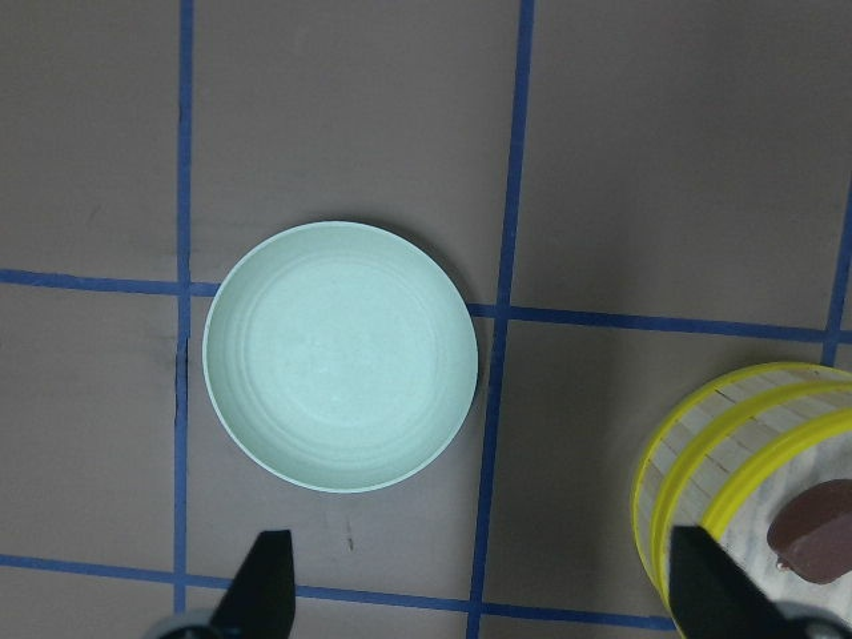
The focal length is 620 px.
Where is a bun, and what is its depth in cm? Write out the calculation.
Location: (815, 531)
Edges: (809, 489), (809, 581)
Span in pixels = 581 - 489 = 92 px
Real span: about 5.7 cm
Distance = focal length * real span / span in pixels = 620 * 5.7 / 92 = 38.4 cm
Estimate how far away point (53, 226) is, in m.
0.472
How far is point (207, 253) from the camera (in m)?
0.469
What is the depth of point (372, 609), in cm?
50.2
